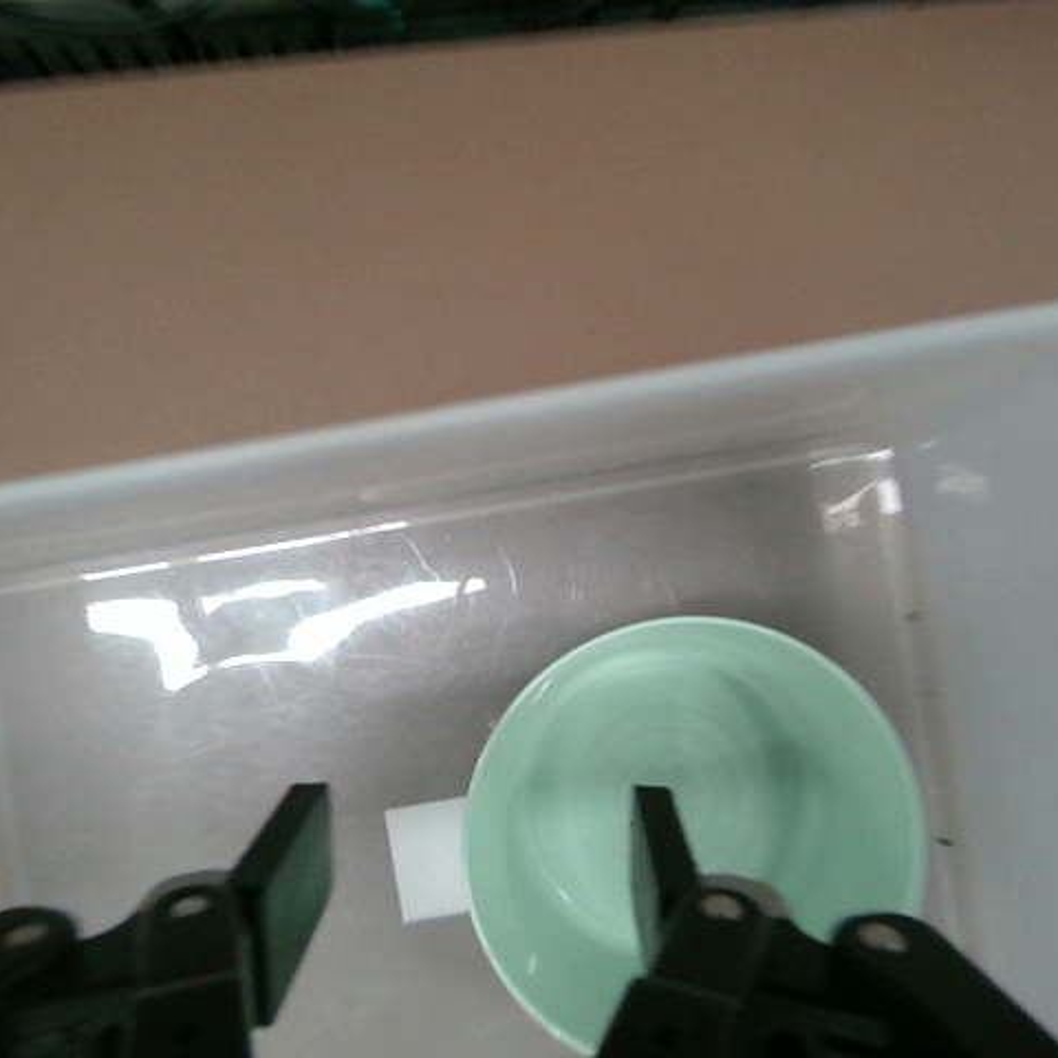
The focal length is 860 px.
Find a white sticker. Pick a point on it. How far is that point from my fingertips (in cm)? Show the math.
Where the fingertips would meet: pixel (477, 861), depth ~ 16.4 cm
White sticker: pixel (419, 862), depth ~ 26.4 cm
Ahead = object depth - fingertip depth = 26.4 - 16.4 = 10.0 cm
Right of the fingertips ~ -2.4 cm
Down from the fingertips ~ 3.8 cm
Straight-line distance = sqrt(ahead**2 + right**2 + down**2) = sqrt(10.0**2 + (-2.4)**2 + 3.8**2) = 11.0 cm
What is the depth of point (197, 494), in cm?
19.0
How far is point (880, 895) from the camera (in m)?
0.228
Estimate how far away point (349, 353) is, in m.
0.265
